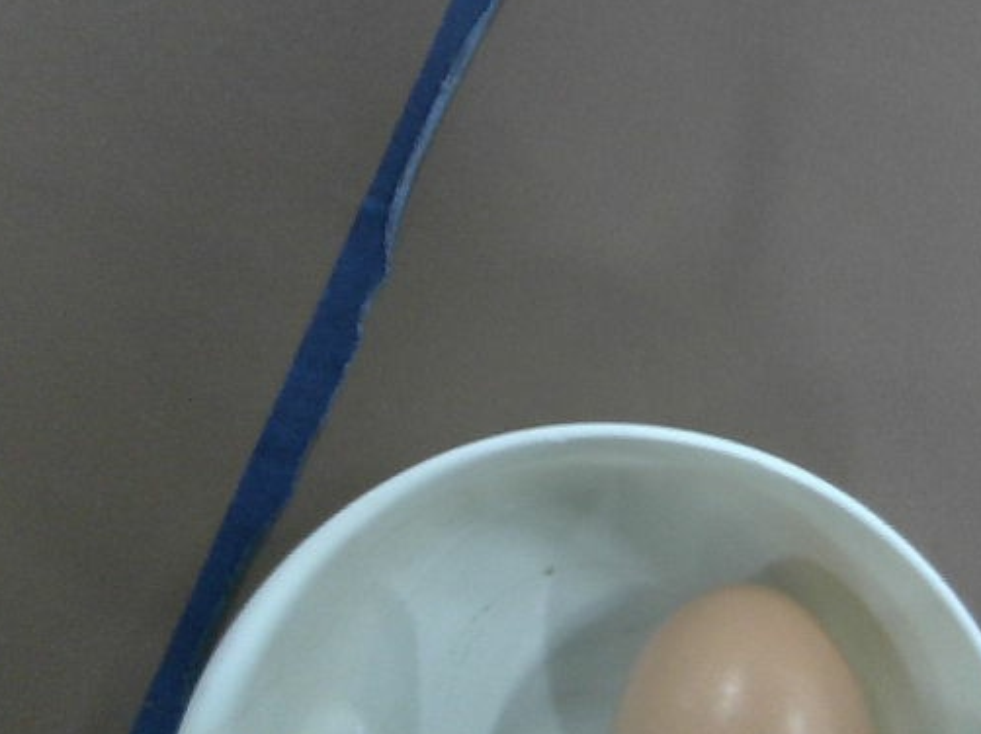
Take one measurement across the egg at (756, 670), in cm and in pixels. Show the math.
Actual size ≈ 3.7 cm
Endpoints: (634, 670), (851, 670)
Size in the image = 851 − 634 = 217 px
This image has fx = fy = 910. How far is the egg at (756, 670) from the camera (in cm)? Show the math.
Distance = focal length × actual size / size in the image = 910 × 3.7 / 217 = 15.5 cm
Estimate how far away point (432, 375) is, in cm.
17.4
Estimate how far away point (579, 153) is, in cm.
17.7
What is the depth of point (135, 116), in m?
0.175
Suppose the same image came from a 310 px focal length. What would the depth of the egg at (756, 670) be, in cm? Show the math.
Distance = focal length × actual size / size in the image = 310 × 3.7 / 217 = 5.3 cm
